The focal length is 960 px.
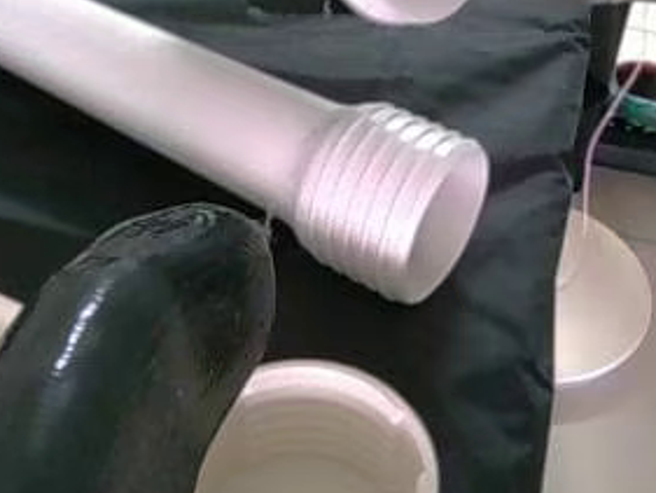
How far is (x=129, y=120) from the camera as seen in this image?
291 millimetres

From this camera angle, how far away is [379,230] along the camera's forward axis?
9.70 inches

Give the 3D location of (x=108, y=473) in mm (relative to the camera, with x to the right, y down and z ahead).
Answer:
(-15, 15, 68)

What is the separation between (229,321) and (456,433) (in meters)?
0.169

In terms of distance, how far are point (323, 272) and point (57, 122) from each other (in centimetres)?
11.3

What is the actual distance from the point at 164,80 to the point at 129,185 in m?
0.046

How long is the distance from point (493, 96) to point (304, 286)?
0.125 meters

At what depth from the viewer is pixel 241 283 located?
97mm

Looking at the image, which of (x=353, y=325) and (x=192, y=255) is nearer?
(x=192, y=255)

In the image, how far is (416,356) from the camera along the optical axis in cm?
26.8

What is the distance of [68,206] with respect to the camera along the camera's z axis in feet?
1.005

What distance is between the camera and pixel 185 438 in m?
0.085

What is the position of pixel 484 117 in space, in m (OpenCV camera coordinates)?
(0.060, -0.049, 0.353)

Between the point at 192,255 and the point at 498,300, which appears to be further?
the point at 498,300

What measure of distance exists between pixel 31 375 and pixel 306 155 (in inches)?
7.50

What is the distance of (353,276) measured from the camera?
0.266m

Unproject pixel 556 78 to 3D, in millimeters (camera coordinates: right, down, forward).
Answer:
(92, -68, 372)

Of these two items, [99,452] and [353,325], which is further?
[353,325]

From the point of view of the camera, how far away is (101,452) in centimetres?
6.7

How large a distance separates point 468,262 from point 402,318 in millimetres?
30

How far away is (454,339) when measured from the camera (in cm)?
27.3
